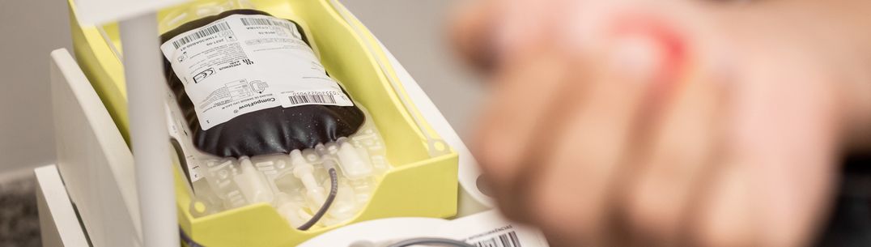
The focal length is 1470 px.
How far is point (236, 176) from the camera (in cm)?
94.6
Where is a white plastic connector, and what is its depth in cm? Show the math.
Pixel: (308, 178)
Edge pixels: (293, 151), (320, 204)
Apparent size = sqrt((320 - 293)**2 + (204 - 151)**2) = 59 px
Real size ~ 3.9 cm
Depth = focal length * real size / apparent size = 1470 * 3.9 / 59 = 97.2 cm
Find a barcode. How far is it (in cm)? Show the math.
Pixel: (201, 34)
Edge pixels: (172, 44), (227, 24)
Apparent size = sqrt((227 - 172)**2 + (44 - 24)**2) = 59 px
Real size ~ 4.1 cm
Depth = focal length * real size / apparent size = 1470 * 4.1 / 59 = 102.2 cm
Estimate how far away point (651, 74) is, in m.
0.485
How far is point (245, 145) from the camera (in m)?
0.961
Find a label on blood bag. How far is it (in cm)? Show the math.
Pixel: (249, 68)
Edge pixels: (163, 54), (338, 84)
Apparent size = sqrt((338 - 163)**2 + (84 - 54)**2) = 178 px
Real size ~ 12.1 cm
Depth = focal length * real size / apparent size = 1470 * 12.1 / 178 = 99.9 cm
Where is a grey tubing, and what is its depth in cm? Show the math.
Pixel: (325, 202)
Edge pixels: (306, 229), (337, 176)
Apparent size = sqrt((337 - 306)**2 + (229 - 176)**2) = 61 px
Real size ~ 4.0 cm
Depth = focal length * real size / apparent size = 1470 * 4.0 / 61 = 96.4 cm
